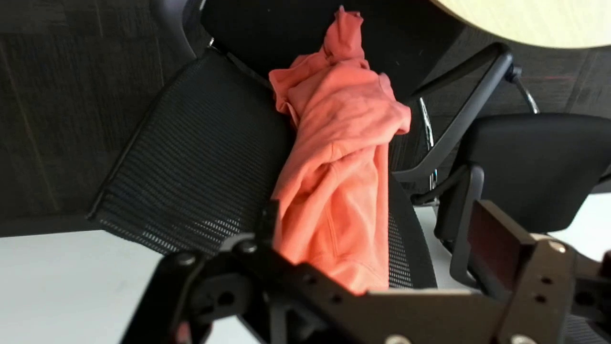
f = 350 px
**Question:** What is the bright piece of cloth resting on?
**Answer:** The orange-red cloth is lying on a black chair.

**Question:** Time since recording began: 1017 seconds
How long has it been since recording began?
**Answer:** 1017 seconds

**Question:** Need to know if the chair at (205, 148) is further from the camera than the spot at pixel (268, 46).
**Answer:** nope

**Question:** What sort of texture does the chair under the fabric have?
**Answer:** A fine black mesh

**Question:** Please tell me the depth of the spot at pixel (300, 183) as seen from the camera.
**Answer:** ~41.4cm

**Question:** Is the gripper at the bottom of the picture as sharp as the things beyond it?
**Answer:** No, the gripper in the foreground looks a bit blurrier than the things beyond it.

